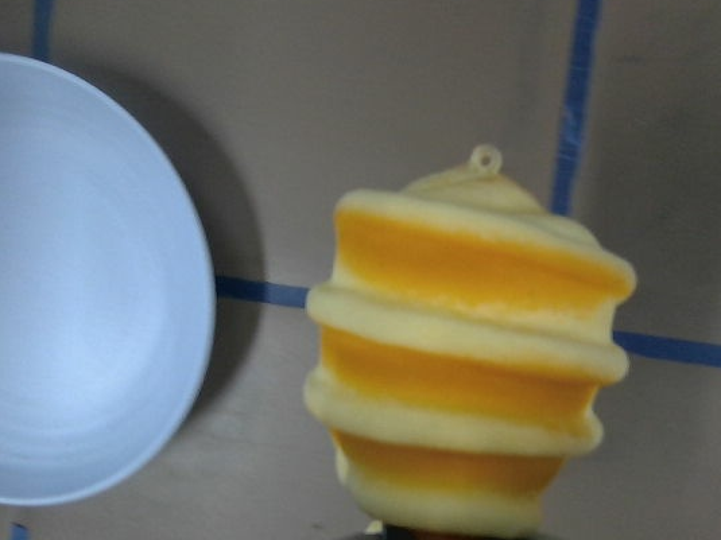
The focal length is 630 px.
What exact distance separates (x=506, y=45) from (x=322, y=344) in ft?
0.618

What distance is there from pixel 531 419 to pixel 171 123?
232 mm

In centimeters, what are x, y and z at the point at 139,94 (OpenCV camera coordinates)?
(-10.2, -8.1, 29.5)

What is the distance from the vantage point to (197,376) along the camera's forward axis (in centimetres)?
27.5

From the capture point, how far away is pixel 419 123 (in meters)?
0.277

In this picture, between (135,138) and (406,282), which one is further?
(135,138)

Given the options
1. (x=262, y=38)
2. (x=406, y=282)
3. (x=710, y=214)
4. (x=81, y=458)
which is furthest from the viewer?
(x=81, y=458)

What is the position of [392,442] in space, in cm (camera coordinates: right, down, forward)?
(0.6, 3.3, 12.0)

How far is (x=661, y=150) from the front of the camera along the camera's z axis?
0.262 metres

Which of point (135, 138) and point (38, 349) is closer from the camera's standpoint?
point (135, 138)

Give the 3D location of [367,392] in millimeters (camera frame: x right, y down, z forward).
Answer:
(1, 24, 124)

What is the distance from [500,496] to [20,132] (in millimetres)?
284

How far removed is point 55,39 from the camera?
11.77 inches

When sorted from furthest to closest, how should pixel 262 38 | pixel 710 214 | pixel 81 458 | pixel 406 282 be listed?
pixel 81 458 > pixel 262 38 > pixel 710 214 > pixel 406 282

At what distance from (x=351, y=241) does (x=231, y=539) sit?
0.237 metres

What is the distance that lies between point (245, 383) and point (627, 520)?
0.621 ft

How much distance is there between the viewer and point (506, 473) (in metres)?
0.121

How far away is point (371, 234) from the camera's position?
12.7cm

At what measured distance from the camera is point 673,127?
0.261m

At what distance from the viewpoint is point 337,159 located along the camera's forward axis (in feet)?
0.932

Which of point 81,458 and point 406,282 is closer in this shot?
point 406,282

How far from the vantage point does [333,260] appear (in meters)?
0.290

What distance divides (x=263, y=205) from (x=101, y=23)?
0.111m
